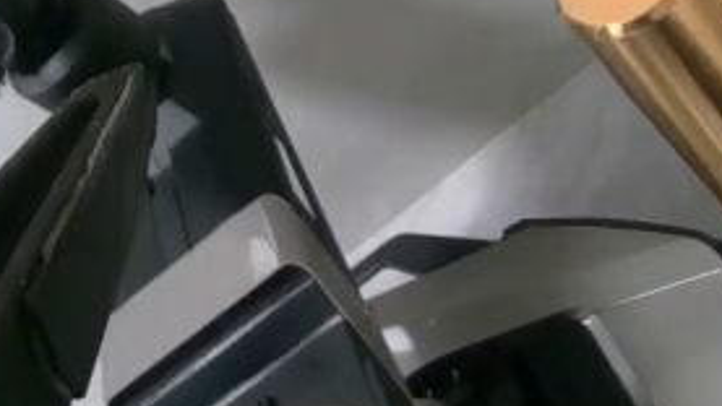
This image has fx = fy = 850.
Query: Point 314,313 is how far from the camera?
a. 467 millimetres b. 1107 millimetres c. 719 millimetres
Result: a.
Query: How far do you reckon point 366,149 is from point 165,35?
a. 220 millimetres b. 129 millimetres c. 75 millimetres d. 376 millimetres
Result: d.
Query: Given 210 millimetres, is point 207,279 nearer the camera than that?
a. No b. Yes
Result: a.
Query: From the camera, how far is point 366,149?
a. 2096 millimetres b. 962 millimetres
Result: b.
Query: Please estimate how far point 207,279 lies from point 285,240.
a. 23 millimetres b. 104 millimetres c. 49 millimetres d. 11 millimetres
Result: c.
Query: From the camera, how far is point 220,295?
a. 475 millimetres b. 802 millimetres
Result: a.
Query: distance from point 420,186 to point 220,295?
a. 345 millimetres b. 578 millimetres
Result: b.
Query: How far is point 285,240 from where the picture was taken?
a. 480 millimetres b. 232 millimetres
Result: a.
